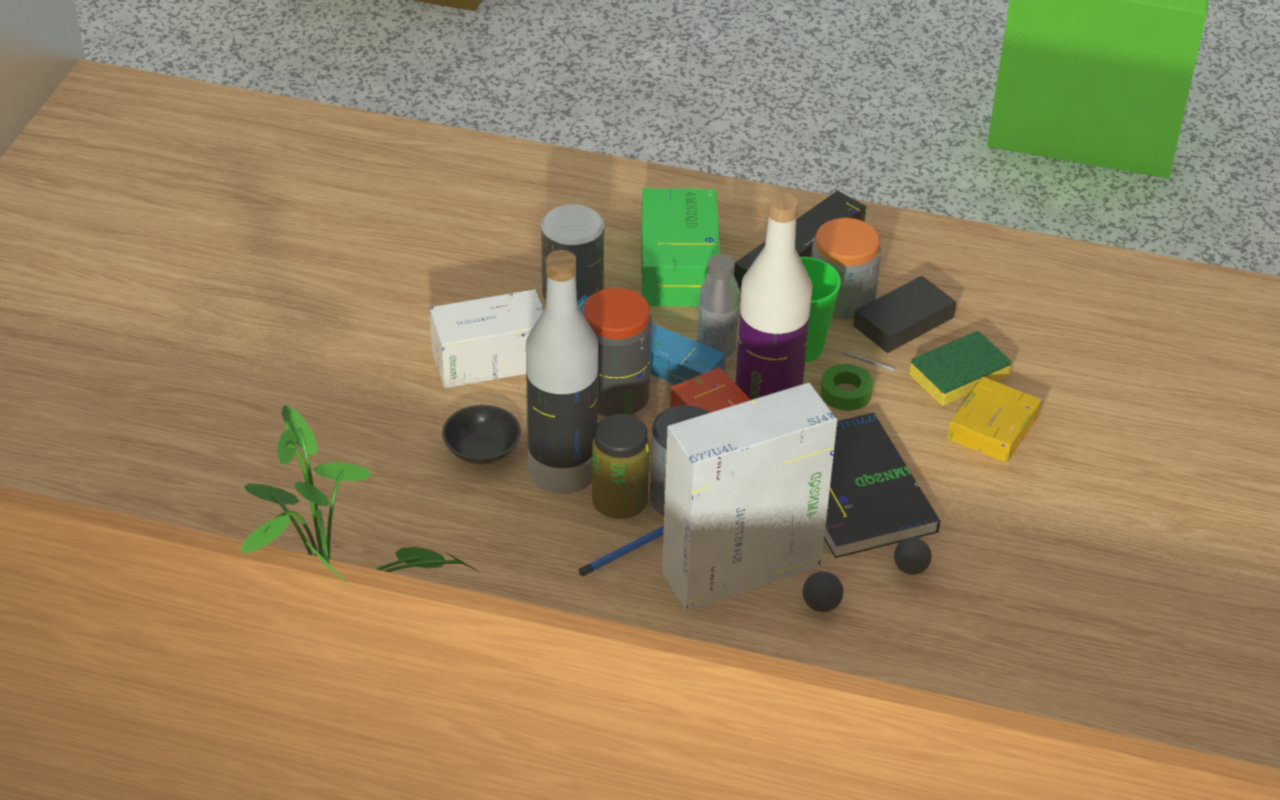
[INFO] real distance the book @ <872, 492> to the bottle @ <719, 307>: 0.28 metres
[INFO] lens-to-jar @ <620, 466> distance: 2.35 metres
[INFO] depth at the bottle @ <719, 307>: 2.53 metres
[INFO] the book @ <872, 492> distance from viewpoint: 2.42 metres
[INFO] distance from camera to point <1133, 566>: 2.38 metres
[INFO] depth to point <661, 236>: 2.67 metres
